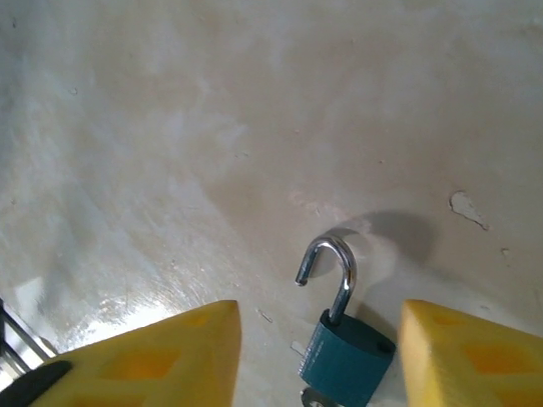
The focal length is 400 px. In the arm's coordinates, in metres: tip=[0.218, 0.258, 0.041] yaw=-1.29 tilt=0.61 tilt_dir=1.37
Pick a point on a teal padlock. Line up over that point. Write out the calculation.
Teal padlock: at (348, 357)
Going straight down, the gripper lands at: (373, 271)
Error right in the picture ≈ -0.003 m
Error up in the picture ≈ -0.024 m
Picture right, in the arm's axes = (cos(yaw), sin(yaw)) = (cos(-1.29), sin(-1.29)) = (0.277, -0.961)
Picture up, in the arm's axes = (-sin(yaw), cos(yaw)) = (0.961, 0.277)
Move = error right * picture right + error up * picture up = -0.003 * (0.277, -0.961) + (-0.024) * (0.961, 0.277) = (-0.024, -0.004) m
New position = tip + move = (0.218, 0.258) + (-0.024, -0.004) = (0.194, 0.254) m
Distance to move = sqrt((-0.024)^2 + (-0.004)^2) = 0.024 m
Lined up to begin with (within 0.02 m)? 0.024 >= 0.02, so no
